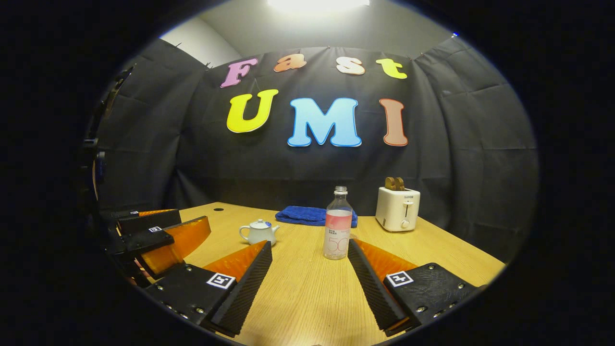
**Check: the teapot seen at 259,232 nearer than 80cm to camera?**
Yes.

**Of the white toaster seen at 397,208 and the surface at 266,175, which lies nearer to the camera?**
It looks like the white toaster seen at 397,208 is nearer.

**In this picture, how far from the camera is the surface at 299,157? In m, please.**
Roughly 0.732m.

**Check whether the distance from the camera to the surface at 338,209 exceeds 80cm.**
No.

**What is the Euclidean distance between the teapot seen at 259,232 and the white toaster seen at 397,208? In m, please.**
0.438m

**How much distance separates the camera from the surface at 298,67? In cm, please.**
Roughly 77.3cm.

